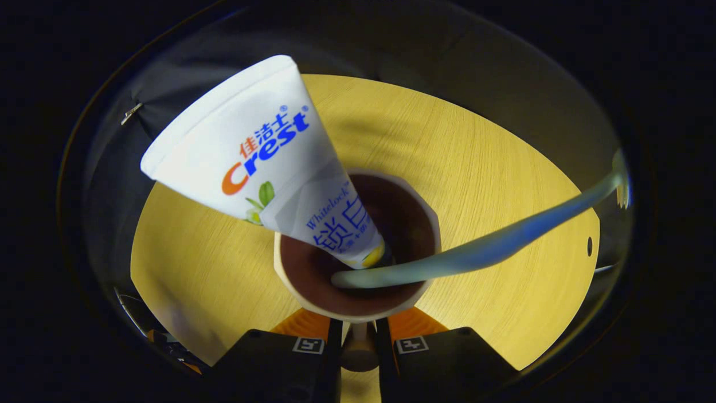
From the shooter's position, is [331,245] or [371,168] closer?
[331,245]

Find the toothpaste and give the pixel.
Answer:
(258, 157)

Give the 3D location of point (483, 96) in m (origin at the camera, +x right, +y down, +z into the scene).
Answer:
(0.218, -0.210, 0.213)

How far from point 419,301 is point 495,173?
21.9cm

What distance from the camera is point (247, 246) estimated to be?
0.179 metres

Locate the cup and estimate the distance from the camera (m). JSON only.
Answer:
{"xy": [415, 197], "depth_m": 0.087}

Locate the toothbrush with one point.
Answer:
[493,243]

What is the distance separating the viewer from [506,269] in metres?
0.155

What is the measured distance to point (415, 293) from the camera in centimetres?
7.4

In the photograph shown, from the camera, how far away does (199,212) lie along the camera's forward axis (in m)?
0.200

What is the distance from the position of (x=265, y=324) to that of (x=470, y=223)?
0.882 ft

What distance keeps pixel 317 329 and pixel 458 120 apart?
0.355 metres

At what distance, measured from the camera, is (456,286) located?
154mm

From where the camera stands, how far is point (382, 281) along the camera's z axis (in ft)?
0.265

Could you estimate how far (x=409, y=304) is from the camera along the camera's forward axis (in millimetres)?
73

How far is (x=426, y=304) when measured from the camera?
0.150 meters

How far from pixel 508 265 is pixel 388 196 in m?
0.200

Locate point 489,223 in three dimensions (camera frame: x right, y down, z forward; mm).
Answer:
(161, 28, 181)

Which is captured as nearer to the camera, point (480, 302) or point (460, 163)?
point (480, 302)
